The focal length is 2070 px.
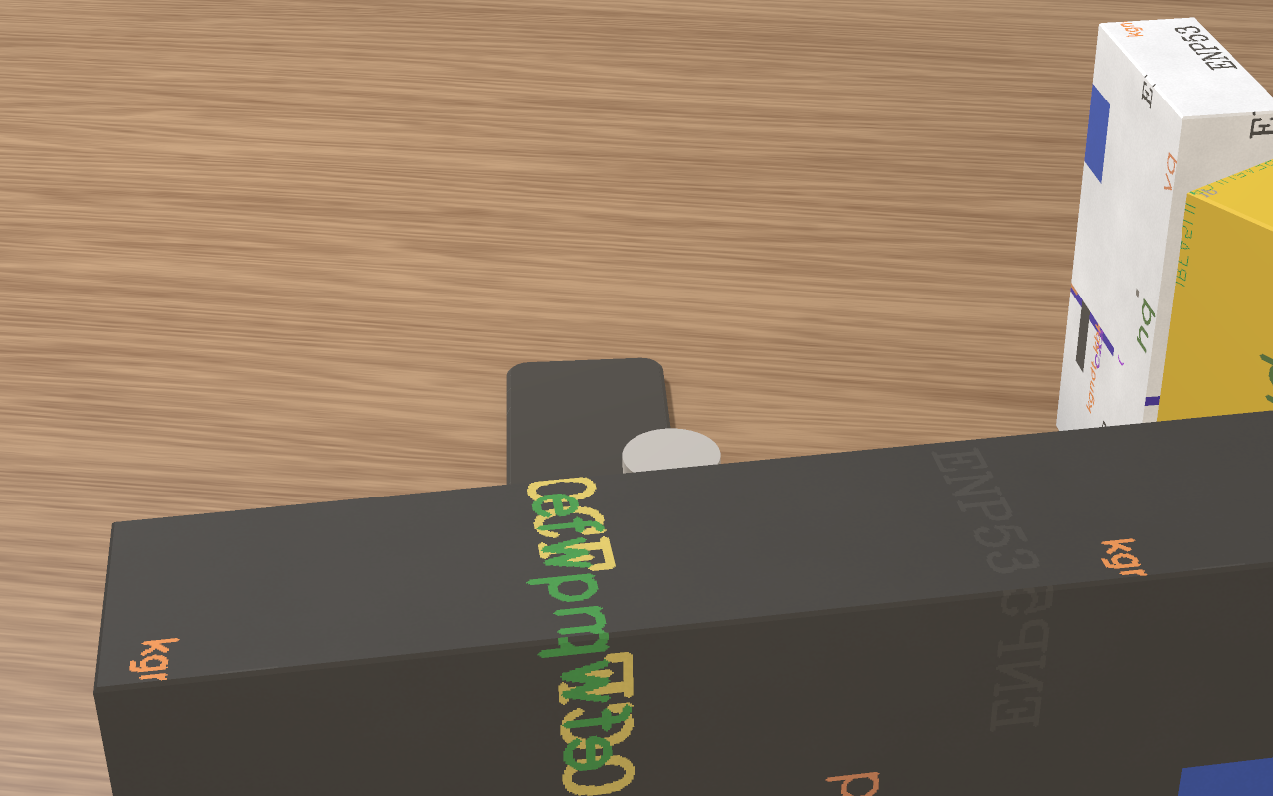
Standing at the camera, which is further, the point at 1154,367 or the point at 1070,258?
the point at 1070,258

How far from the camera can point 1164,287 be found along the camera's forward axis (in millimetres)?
736

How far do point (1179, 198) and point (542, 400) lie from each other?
0.289 meters

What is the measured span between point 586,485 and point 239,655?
3.53 inches

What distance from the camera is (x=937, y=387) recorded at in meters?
0.900

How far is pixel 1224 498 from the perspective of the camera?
1.476ft

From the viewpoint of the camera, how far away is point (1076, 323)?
2.735 ft

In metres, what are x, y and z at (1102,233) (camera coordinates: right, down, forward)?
(0.179, -0.063, 0.793)

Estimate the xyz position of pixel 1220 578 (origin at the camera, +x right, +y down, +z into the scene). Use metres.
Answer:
(0.121, 0.037, 0.429)

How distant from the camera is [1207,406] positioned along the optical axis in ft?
1.982

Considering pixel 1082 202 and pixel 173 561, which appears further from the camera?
pixel 1082 202

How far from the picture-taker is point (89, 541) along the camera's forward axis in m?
0.810

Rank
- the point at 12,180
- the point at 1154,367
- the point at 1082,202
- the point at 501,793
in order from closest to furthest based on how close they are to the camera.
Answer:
the point at 501,793
the point at 1154,367
the point at 1082,202
the point at 12,180

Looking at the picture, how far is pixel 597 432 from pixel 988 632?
44.1 centimetres

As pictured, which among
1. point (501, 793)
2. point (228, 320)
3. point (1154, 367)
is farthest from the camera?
point (228, 320)

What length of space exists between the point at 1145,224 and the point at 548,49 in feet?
1.872

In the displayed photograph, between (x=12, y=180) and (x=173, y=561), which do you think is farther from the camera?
(x=12, y=180)

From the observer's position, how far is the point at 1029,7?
1292 mm

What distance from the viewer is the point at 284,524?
17.59 inches

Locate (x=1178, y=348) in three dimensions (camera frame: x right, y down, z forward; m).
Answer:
(0.159, -0.014, 0.606)

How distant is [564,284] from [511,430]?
14.5 centimetres

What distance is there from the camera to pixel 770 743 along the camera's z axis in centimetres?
43.3

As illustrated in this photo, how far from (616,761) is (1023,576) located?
93 mm
